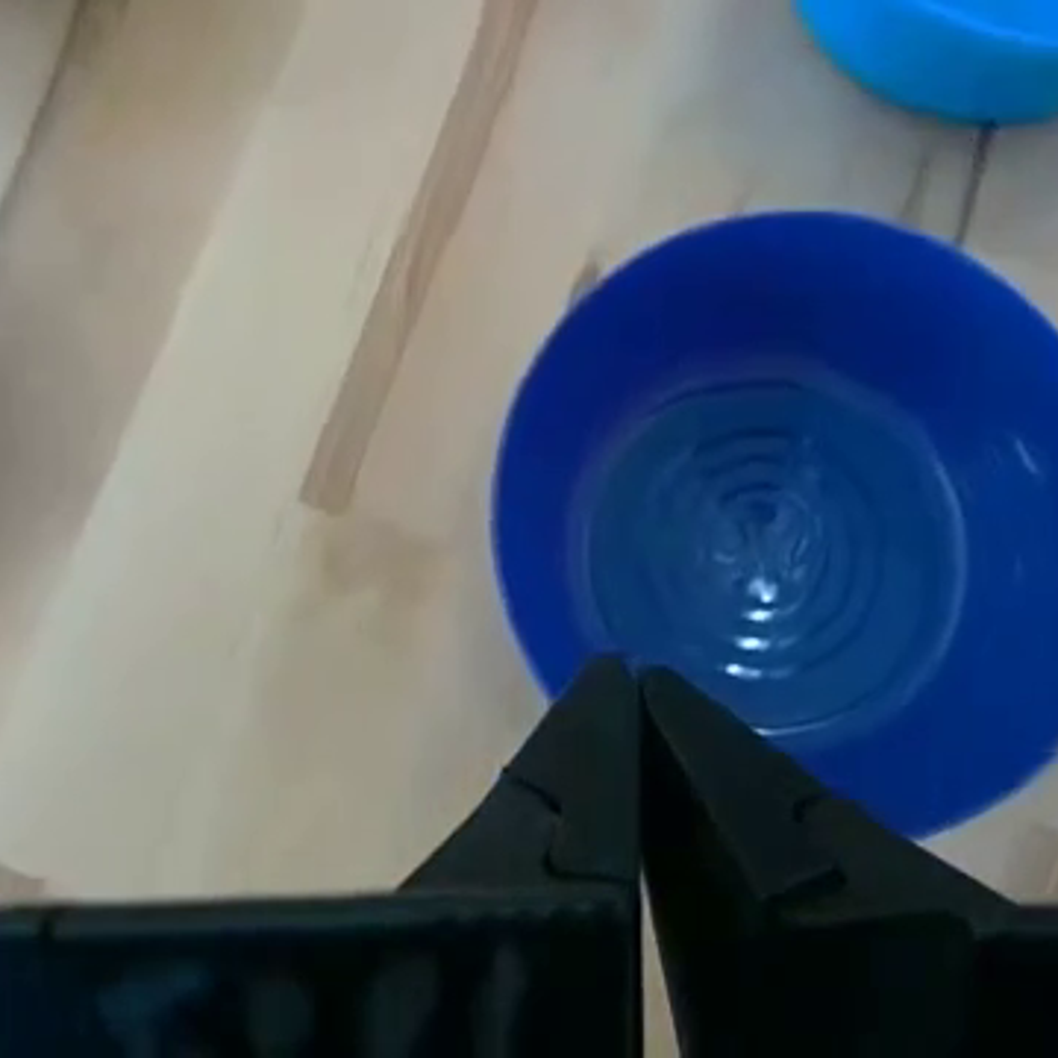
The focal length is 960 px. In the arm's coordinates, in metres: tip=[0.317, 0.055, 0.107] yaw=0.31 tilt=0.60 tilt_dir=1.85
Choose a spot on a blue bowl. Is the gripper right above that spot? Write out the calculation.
Blue bowl: pixel (815, 486)
Spot straight below the gripper: (596, 743)
Gap right in the picture: about 0.052 m
Gap up in the picture: about 0.058 m
Picture right, in the arm's axes = (cos(yaw), sin(yaw)) = (cos(0.31), sin(0.31)) = (0.952, 0.305)
Picture up, in the arm's axes = (-sin(yaw), cos(yaw)) = (-0.305, 0.952)
Move = gap right * picture right + gap up * picture up = 0.052 * (0.952, 0.305) + 0.058 * (-0.305, 0.952) = (0.032, 0.071) m
Goal = tip + move = (0.317, 0.055) + (0.032, 0.071) = (0.349, 0.126) m
Length of the move = sqrt(0.032^2 + 0.071^2) = 0.078 m
Lined up (within 0.02 m)? 0.078 >= 0.02, so no
